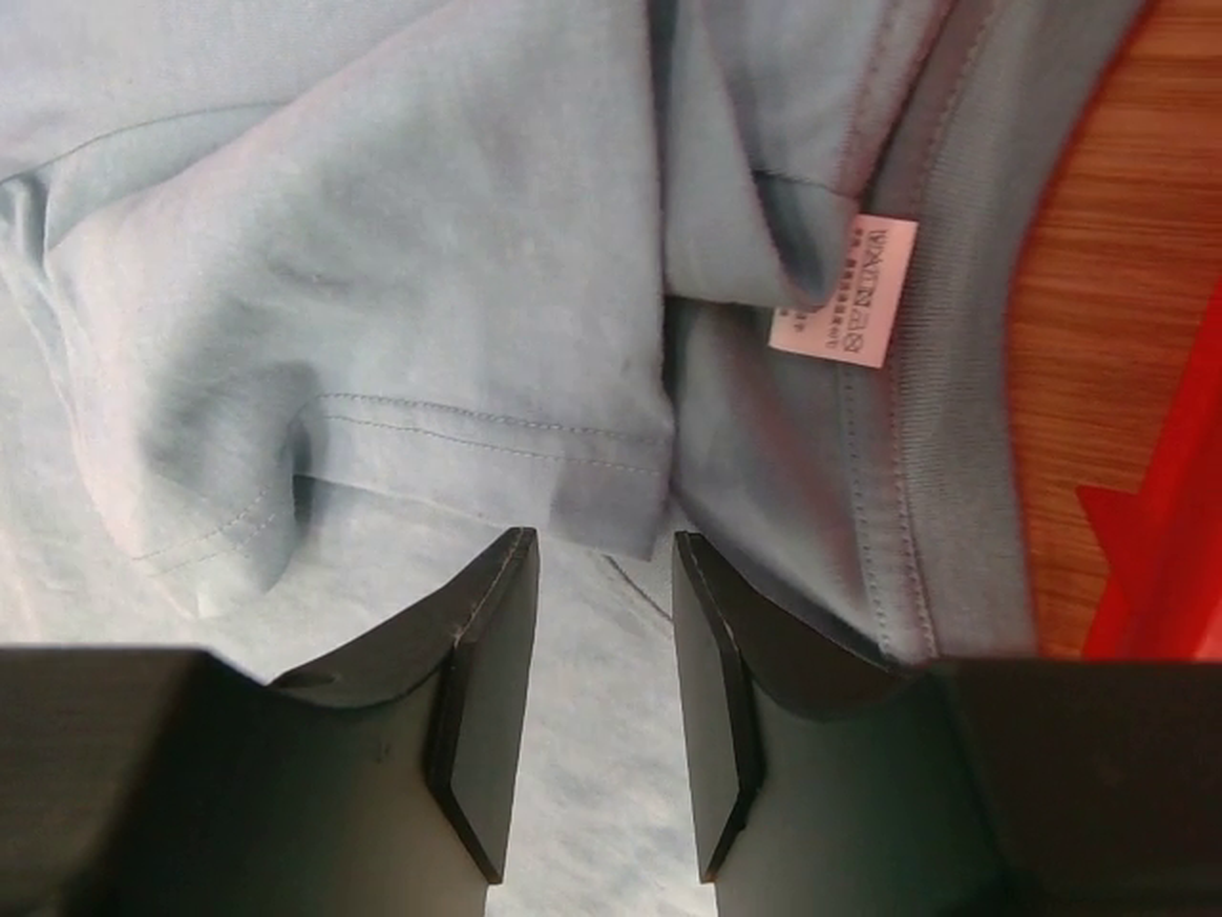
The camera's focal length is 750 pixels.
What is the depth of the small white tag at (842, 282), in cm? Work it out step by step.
Actual size ≈ 2.4 cm
Endpoints: (824, 358), (860, 214)
Size in the image = √((860 - 824)² + (358 - 214)²) = 148 px
Distance from the camera = focal length · actual size / size in the image = 750 · 2.4 / 148 = 12.2 cm
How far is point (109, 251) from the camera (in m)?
0.157
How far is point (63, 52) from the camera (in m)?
0.182
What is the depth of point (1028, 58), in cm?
11.6
